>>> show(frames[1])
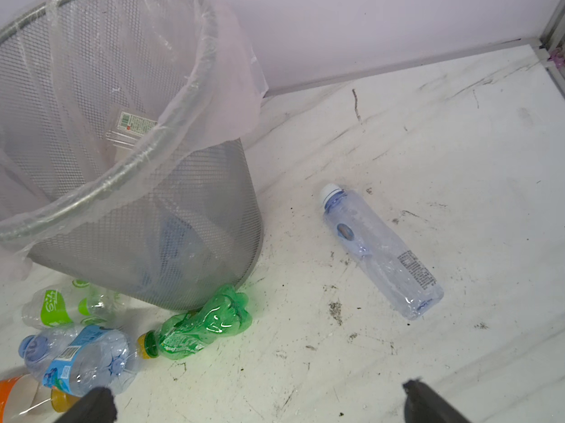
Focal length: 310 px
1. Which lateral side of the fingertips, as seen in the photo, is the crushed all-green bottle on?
left
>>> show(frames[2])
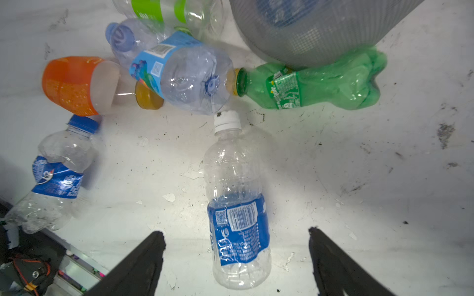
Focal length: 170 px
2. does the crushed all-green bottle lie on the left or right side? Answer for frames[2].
right
